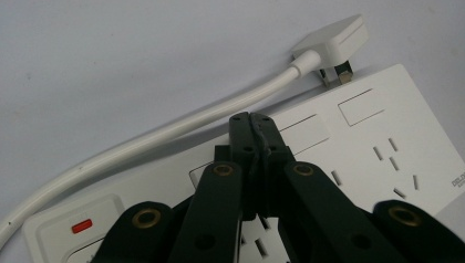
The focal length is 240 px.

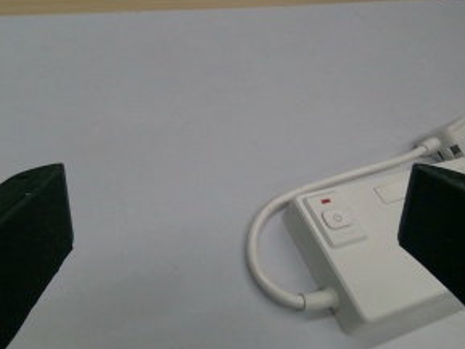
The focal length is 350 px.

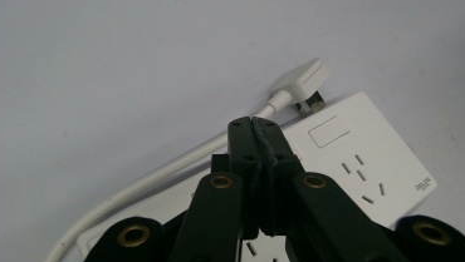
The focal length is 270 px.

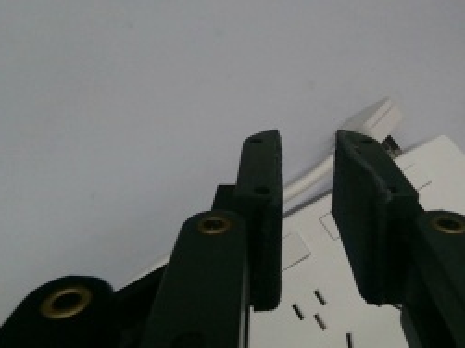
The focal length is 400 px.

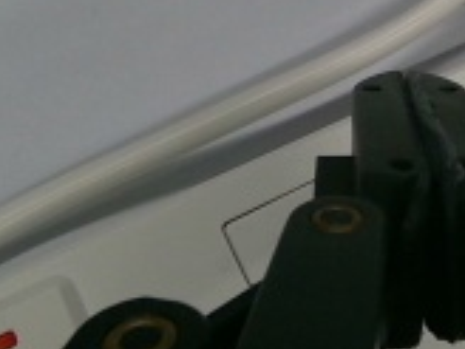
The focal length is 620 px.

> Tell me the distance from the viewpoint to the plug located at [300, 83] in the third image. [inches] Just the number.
7.4
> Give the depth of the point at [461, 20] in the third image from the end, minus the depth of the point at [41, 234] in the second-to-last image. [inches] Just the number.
3.1
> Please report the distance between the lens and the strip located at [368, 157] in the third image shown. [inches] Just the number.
7.2
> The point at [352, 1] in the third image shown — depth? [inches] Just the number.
11.2
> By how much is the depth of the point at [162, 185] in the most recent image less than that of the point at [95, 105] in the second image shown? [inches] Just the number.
5.3
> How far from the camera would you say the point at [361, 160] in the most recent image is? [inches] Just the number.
3.2
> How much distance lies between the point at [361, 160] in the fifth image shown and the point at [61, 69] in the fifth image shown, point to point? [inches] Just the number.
3.9
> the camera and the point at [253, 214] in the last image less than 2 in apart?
no
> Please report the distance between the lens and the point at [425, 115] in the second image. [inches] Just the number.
14.4
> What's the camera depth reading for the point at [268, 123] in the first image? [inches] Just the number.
3.8
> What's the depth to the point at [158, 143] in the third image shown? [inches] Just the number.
7.5
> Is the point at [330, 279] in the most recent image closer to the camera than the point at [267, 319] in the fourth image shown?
yes
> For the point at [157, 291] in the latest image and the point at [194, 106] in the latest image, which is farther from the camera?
point at [194, 106] in the latest image
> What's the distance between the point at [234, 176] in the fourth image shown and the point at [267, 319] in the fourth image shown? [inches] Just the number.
3.6
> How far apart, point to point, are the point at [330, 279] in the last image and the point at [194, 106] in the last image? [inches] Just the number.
3.9
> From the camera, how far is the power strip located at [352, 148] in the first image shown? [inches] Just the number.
4.9
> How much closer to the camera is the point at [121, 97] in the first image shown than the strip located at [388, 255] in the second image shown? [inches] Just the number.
3.6
